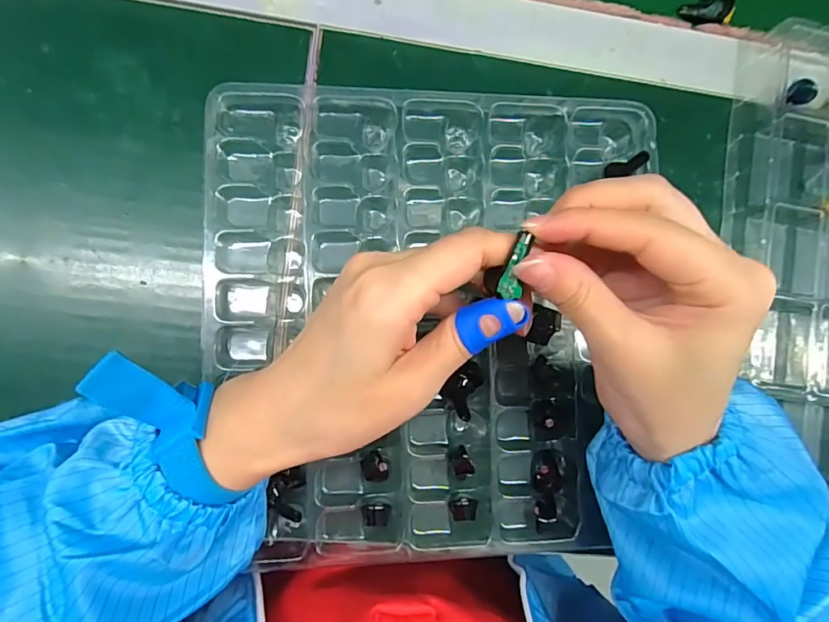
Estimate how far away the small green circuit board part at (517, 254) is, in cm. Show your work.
Edges: (522, 229), (507, 300)
True size ≈ 2.7 cm
Size in pixels = √((522 − 507)² + (300 − 229)²) = 73 px
Focal length ≈ 470 px
Distance = focal length × true size ÷ size in pixels = 470 × 2.7 ÷ 73 = 17.4 cm
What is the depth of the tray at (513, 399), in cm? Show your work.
Edges: (428, 92), (428, 559)
True size ≈ 26.6 cm
Size in pixels = 559 − 92 = 467 px
Distance = focal length × true size ÷ size in pixels = 470 × 26.6 ÷ 467 = 26.8 cm
